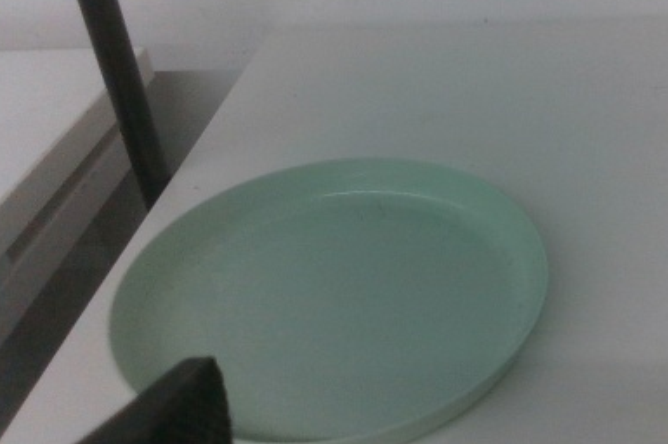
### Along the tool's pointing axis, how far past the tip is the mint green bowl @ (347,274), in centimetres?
23.1 cm

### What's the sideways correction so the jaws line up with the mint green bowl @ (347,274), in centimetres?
left: 5.1 cm

